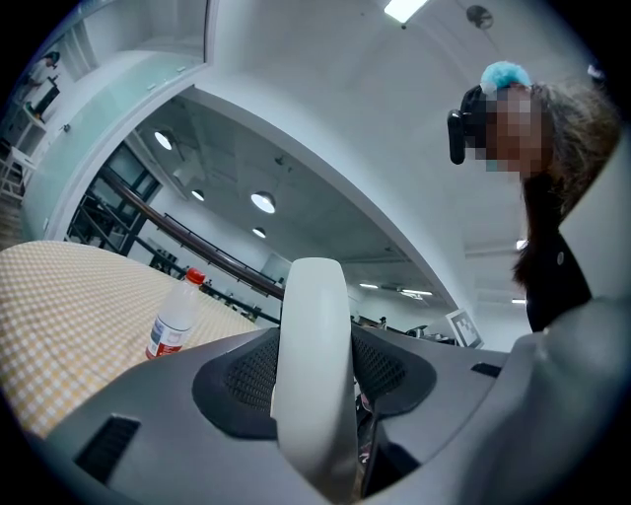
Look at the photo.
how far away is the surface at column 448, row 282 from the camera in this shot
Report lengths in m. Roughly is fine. About 2.1 metres
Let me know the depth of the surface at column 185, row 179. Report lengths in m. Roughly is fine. About 3.3 metres
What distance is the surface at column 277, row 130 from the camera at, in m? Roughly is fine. About 1.1 metres
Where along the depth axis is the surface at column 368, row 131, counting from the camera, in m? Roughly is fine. About 1.6 metres
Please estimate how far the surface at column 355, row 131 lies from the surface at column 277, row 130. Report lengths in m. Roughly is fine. About 1.0 metres
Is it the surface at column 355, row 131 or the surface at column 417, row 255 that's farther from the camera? The surface at column 417, row 255
